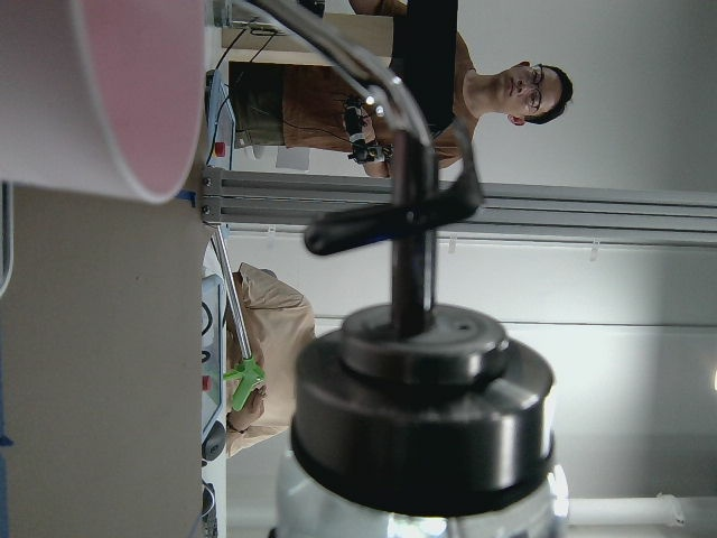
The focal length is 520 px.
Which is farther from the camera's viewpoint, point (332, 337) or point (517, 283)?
point (517, 283)

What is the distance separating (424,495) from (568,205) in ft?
1.740

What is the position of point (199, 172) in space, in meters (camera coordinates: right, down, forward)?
(-0.184, -0.110, 0.598)

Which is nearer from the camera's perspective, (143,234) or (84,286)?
(84,286)

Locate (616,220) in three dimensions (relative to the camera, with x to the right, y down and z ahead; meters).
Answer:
(0.317, -0.058, 0.639)

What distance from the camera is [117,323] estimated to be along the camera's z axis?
0.387 meters

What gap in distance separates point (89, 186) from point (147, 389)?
414mm

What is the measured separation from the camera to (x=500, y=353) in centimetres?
20.1

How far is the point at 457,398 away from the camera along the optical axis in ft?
0.624

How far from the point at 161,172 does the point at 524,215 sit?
575mm

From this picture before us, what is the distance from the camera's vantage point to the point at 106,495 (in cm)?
37.7

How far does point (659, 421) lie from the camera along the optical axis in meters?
2.777

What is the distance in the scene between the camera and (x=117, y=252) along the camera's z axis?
0.384m

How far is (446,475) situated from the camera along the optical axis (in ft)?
0.594

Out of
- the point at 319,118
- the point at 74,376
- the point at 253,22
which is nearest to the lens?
the point at 74,376

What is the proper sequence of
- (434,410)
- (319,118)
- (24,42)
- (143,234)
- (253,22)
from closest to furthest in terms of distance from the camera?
(24,42) → (434,410) → (143,234) → (253,22) → (319,118)

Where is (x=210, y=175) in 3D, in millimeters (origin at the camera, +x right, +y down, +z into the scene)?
(-175, -107, 604)

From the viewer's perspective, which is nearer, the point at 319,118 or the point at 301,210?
the point at 301,210

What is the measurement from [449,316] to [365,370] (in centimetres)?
4.8

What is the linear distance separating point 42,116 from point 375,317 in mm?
162

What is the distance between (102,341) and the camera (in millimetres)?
364

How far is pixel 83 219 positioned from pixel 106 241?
1.48 inches

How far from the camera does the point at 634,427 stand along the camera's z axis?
109.04 inches
